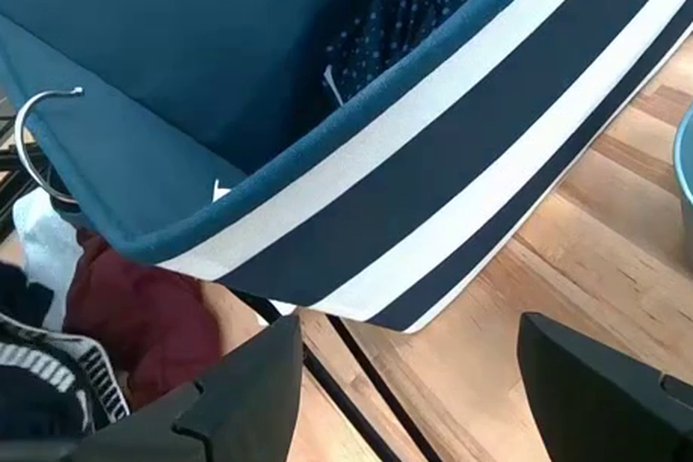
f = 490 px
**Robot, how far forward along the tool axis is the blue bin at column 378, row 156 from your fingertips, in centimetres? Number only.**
6

